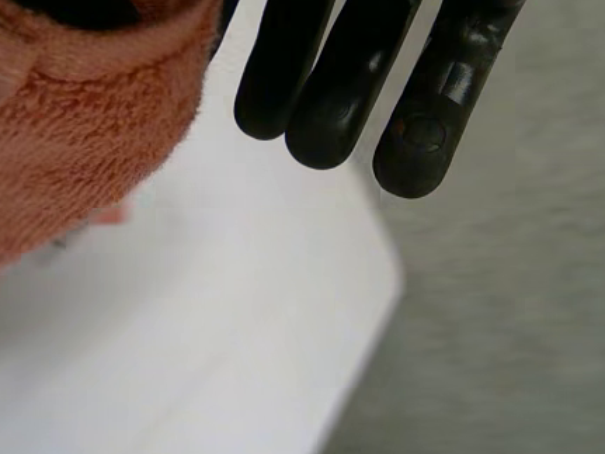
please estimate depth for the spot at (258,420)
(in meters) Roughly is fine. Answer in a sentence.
The distance between the lens and the spot at (258,420) is 0.43 m.
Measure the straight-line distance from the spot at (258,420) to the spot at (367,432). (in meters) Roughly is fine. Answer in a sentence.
From the spot at (258,420) to the spot at (367,432) it is 0.54 m.
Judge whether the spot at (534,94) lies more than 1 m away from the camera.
no
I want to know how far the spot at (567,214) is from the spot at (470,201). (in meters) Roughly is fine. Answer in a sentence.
A straight line from the spot at (567,214) to the spot at (470,201) would be 0.11 m long.
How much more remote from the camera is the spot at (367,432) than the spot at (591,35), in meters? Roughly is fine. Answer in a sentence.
Relative to the camera, the spot at (367,432) is deeper than the spot at (591,35) by 0.32 m.
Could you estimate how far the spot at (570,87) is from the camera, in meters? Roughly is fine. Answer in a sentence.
In this image, the depth of the spot at (570,87) is roughly 0.63 m.
